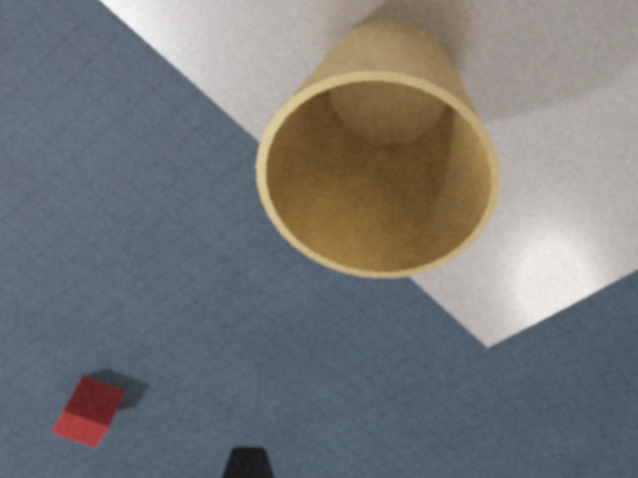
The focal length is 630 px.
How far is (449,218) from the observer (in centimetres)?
24.7

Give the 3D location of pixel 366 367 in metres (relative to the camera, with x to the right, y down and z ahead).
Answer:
(0.032, 0.085, 0.411)

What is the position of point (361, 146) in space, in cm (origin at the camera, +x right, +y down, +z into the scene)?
(2.1, -4.4, 29.6)

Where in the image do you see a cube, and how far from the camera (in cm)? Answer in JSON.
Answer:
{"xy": [89, 412], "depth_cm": 43.4}

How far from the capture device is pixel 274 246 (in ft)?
1.171

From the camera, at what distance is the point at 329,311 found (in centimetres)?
38.3

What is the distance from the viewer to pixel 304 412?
449 mm

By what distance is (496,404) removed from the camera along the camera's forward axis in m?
0.419

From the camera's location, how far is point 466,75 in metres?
0.278

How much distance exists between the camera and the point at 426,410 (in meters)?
0.432

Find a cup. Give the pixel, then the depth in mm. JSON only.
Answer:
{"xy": [380, 157], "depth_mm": 294}

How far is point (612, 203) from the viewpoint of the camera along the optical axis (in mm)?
307
